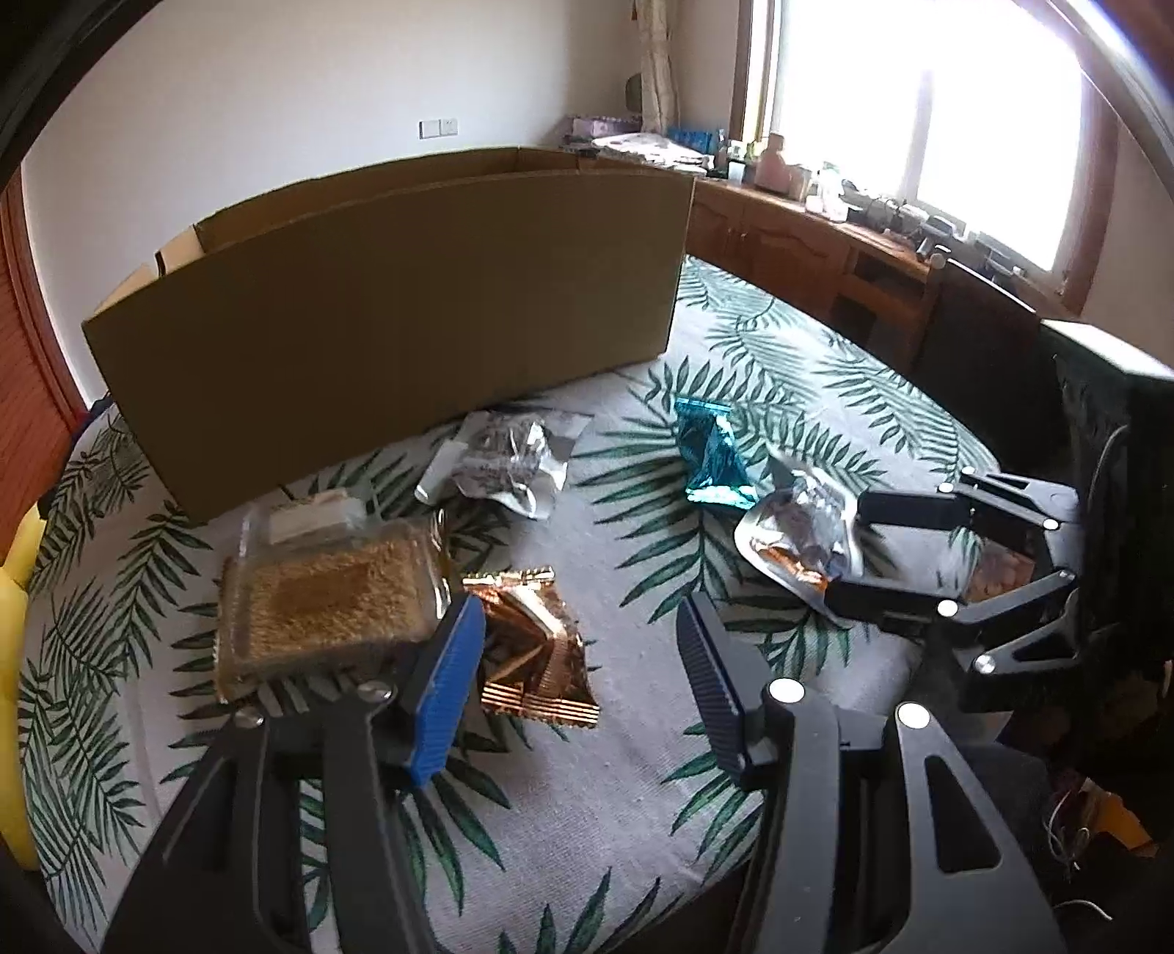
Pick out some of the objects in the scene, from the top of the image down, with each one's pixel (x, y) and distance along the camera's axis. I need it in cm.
1. pink bottle: [773, 174]; 123.9 cm
2. wooden desk: [869, 287]; 96.3 cm
3. cardboard box: [307, 327]; 14.8 cm
4. silver foil pouch: [519, 461]; 18.5 cm
5. blue foil candy wrapper: [717, 473]; 19.9 cm
6. silver foil pouch: [800, 536]; 17.0 cm
7. clear plastic food package: [321, 583]; 13.7 cm
8. copper foil candy wrapper: [534, 666]; 12.5 cm

